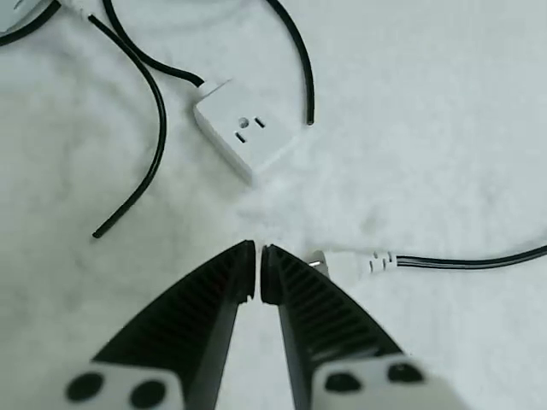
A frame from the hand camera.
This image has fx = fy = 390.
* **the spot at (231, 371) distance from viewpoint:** 17.5 cm
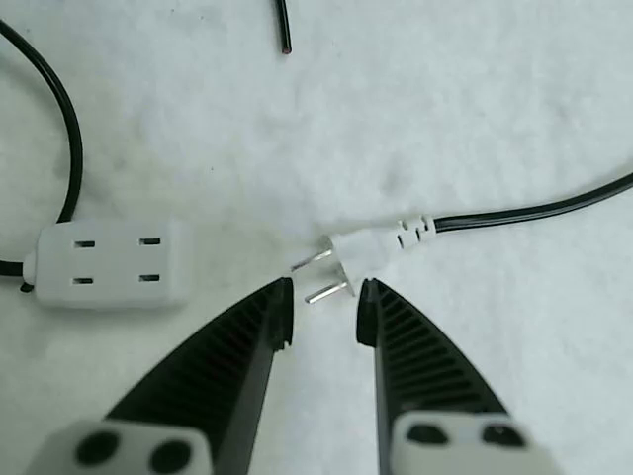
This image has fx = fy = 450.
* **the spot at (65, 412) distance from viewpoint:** 16.8 cm
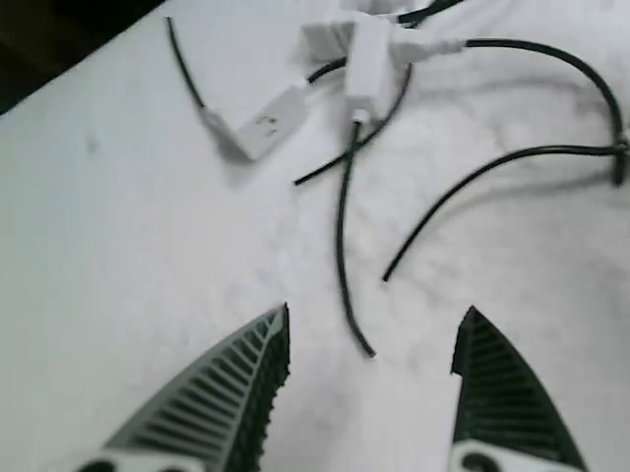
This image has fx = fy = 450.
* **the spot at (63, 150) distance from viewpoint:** 31.3 cm
